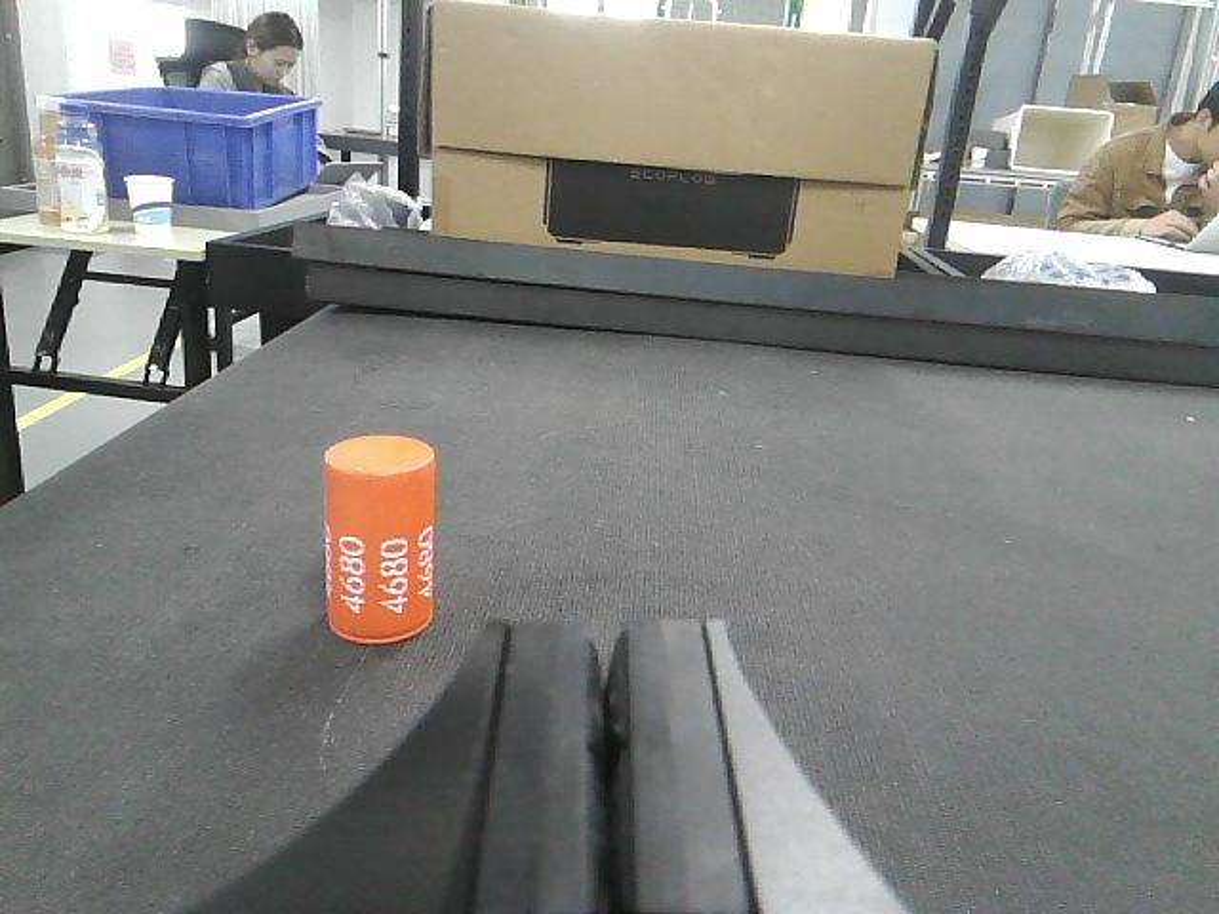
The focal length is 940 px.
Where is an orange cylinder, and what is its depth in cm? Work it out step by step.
Pixel: (378, 475)
Edge pixels: (379, 435), (379, 642)
Size in pixels = 642 - 435 = 207 px
Physical size: about 8.6 cm
Distance from the camera = focal length * physical size / size in pixels = 940 * 8.6 / 207 = 39.1 cm
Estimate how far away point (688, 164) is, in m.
0.877
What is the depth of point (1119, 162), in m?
2.428
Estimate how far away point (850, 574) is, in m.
0.489
